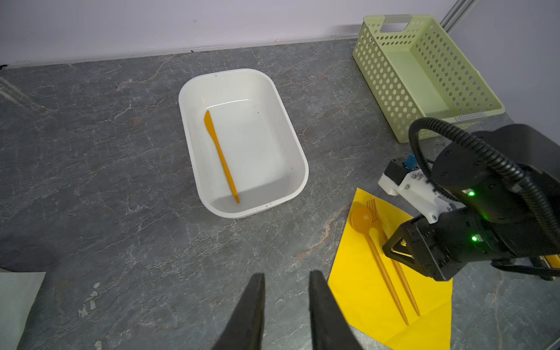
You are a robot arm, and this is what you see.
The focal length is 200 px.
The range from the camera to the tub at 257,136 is 15.2in.
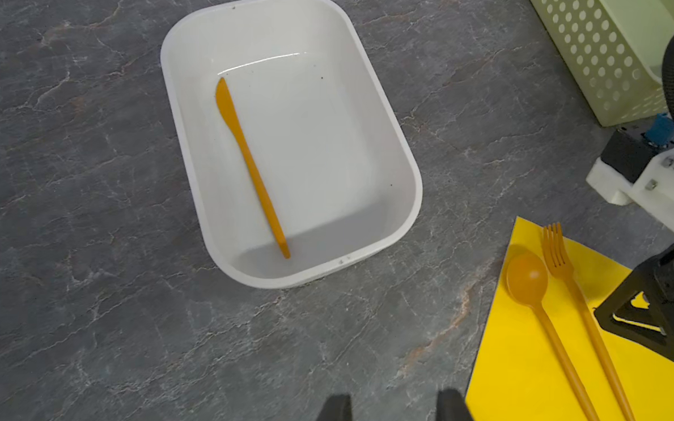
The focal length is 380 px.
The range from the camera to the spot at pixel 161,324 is 12.8in.
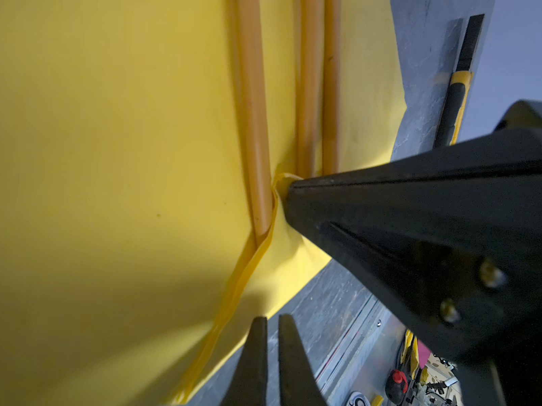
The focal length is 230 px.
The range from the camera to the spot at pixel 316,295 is 6.1in.
